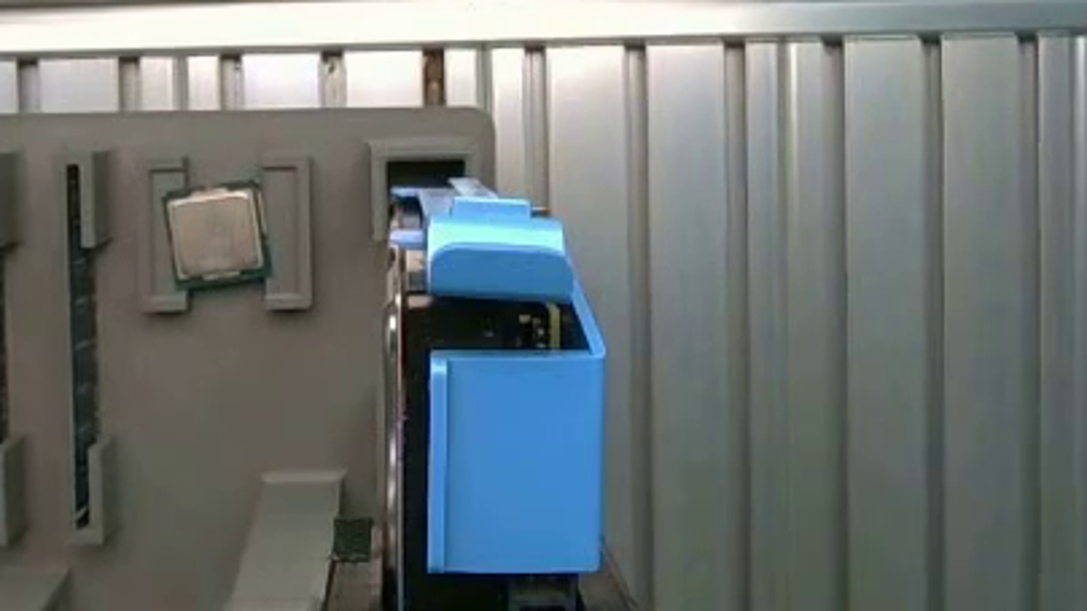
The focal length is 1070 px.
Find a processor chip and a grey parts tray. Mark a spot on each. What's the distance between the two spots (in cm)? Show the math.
Processor chip: at (216, 227), depth: about 39.9 cm
Grey parts tray: at (227, 410), depth: about 41.2 cm
Difference in the image plane: about 7.2 cm
Depth difference = 41.2 - 39.9 = 1.3 cm
Total distance = sqrt(difference in the image plane^2 + depth difference^2) = sqrt(7.2^2 + 1.3^2) = 7.3 cm
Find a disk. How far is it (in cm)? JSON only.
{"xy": [512, 426], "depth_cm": 11.3}
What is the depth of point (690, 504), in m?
0.427
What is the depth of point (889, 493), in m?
0.429
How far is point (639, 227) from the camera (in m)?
0.424
